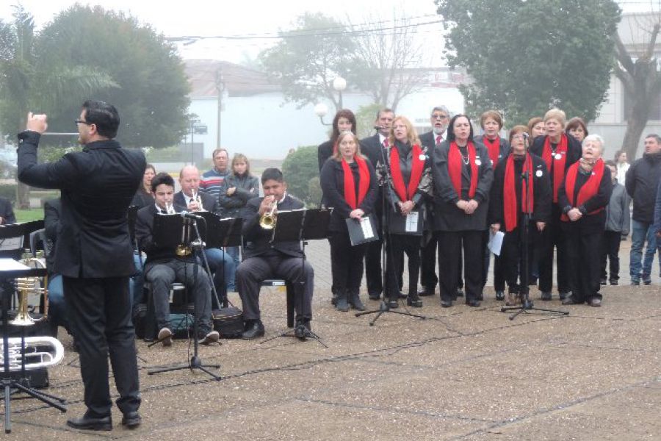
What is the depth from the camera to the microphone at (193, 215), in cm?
991.4
